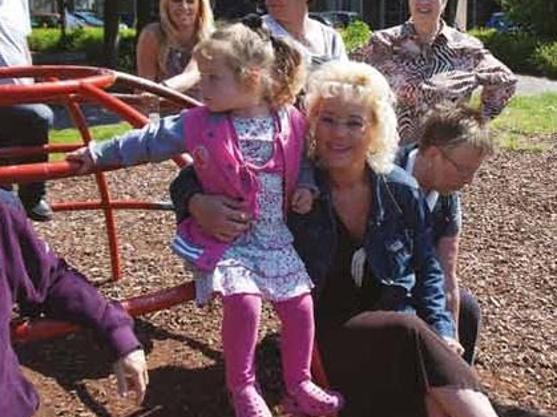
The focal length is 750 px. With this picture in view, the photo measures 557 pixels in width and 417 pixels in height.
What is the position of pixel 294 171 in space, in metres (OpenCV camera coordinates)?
(0.06, -0.12, 2.43)

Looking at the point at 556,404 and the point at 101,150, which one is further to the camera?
the point at 556,404

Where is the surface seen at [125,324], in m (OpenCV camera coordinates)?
(-0.40, 0.30, 2.10)

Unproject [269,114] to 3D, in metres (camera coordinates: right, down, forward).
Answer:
(-0.03, -0.31, 2.46)

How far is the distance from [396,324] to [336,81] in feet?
2.56

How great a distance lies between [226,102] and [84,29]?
32.6 meters

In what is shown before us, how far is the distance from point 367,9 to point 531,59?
21.2 metres

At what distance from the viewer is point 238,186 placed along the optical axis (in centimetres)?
237

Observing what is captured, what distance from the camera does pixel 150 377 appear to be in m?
3.48

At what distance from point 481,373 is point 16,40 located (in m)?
3.05

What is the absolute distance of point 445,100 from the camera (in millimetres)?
3696

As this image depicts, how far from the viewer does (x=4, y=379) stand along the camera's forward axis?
72.2 inches

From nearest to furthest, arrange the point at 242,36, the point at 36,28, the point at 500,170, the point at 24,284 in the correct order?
the point at 24,284 < the point at 242,36 < the point at 500,170 < the point at 36,28

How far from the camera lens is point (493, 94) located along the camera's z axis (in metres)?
3.88

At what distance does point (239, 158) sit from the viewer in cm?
237

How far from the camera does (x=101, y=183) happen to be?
415 cm

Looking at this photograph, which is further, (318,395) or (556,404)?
(556,404)

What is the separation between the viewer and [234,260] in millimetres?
2333

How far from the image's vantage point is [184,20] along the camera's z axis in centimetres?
430

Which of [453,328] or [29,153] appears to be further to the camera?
[29,153]

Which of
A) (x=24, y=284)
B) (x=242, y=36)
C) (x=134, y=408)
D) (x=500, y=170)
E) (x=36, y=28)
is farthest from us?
(x=36, y=28)

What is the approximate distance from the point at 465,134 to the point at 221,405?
1550mm

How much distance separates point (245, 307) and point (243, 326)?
0.06 metres
